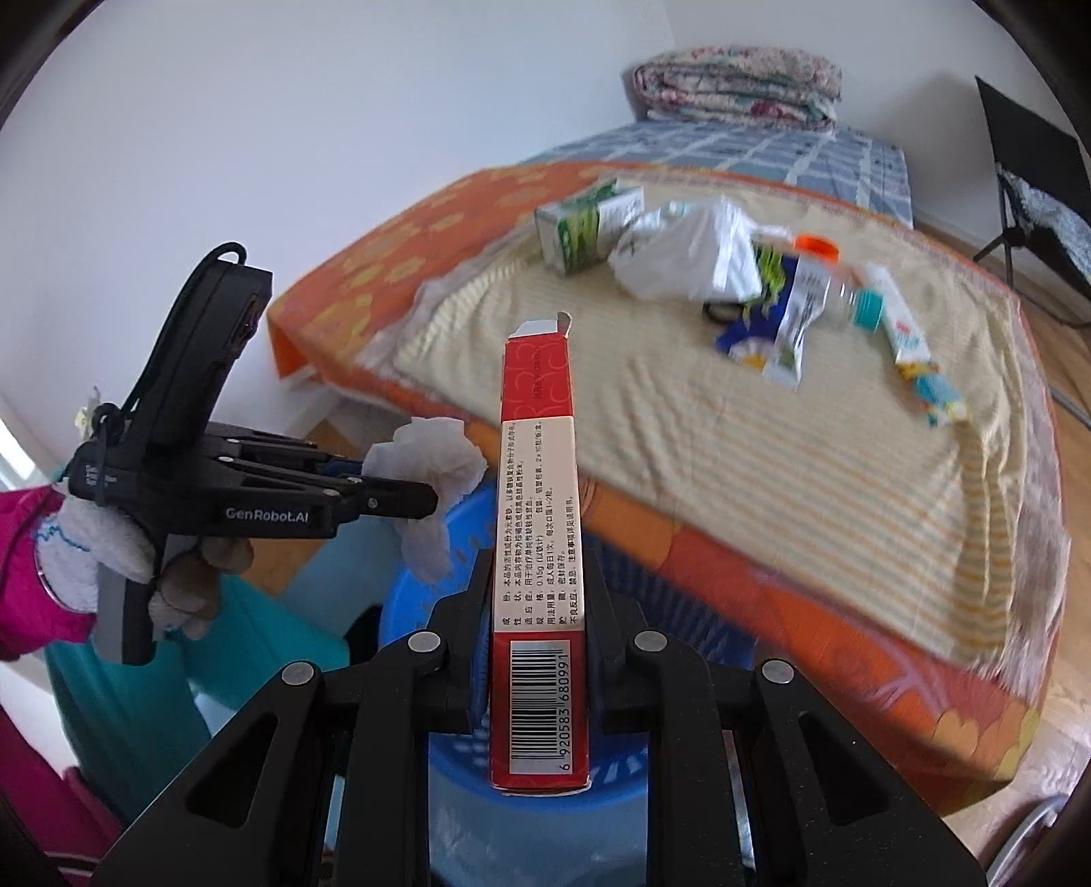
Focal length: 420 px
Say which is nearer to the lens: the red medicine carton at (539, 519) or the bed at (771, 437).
red medicine carton

